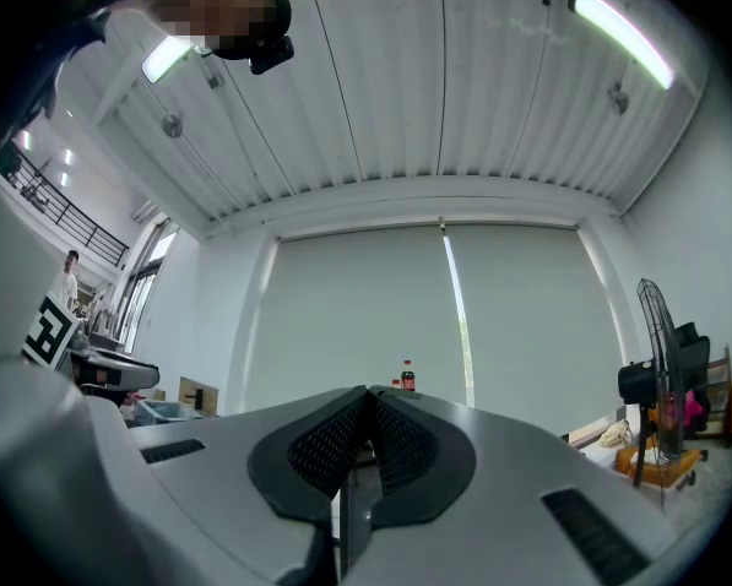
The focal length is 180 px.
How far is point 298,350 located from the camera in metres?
1.352

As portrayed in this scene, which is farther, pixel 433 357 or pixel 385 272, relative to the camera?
pixel 385 272

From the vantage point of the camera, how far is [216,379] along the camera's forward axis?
114.1 centimetres

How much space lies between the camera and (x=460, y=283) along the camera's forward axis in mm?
1355

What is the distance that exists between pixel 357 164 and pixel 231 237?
1.595 meters

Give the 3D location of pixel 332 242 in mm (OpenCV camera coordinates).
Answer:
(-320, -492, 1737)

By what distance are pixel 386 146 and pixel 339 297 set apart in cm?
131.3

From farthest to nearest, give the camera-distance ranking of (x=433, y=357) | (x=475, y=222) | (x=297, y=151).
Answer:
(x=475, y=222)
(x=297, y=151)
(x=433, y=357)

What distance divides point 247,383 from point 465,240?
88.46 inches

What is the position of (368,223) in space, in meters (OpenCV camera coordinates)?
(0.022, -0.654, 1.683)

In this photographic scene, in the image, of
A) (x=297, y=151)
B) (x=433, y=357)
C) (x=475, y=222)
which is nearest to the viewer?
(x=433, y=357)

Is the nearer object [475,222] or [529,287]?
[529,287]

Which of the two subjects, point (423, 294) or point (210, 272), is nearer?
point (423, 294)

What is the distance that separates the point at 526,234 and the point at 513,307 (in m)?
0.850

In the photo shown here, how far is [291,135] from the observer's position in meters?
1.169

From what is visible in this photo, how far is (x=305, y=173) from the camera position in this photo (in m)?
1.511

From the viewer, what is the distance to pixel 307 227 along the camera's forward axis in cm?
177.7

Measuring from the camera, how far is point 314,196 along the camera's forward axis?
1659mm

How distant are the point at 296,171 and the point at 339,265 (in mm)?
988

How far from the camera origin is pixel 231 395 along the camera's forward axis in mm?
1126

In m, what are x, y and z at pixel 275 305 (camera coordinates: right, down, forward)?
(-0.809, 0.113, 1.552)

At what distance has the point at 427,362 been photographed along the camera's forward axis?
46.03 inches

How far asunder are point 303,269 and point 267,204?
884 millimetres
